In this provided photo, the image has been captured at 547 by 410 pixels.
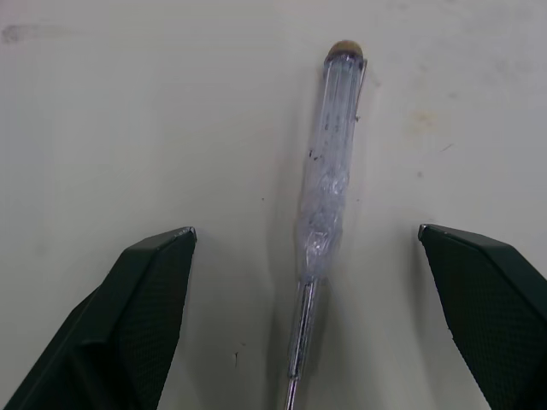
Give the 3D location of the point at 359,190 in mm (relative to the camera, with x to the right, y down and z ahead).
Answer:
(28, -5, 110)

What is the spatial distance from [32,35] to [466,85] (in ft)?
0.58

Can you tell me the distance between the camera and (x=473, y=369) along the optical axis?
0.08m

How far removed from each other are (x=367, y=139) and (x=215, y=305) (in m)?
0.07

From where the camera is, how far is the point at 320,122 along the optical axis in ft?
0.38

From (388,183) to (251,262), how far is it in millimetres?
52

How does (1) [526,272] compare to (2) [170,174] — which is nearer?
(1) [526,272]

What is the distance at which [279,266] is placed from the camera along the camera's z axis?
0.340 feet

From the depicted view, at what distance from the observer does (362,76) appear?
0.12 metres

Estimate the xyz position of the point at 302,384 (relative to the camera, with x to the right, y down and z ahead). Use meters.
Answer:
(0.008, 0.051, 0.095)

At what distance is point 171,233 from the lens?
0.09m

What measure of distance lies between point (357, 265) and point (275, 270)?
26 mm

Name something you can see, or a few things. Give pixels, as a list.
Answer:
- clear-handled screwdriver [329,187]

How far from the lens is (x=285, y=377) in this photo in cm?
9.6

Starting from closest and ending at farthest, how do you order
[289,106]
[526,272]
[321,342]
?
[526,272]
[321,342]
[289,106]

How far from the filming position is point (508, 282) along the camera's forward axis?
64mm

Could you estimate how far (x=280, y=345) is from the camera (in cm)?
9.8

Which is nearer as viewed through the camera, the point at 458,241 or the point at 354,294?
the point at 458,241
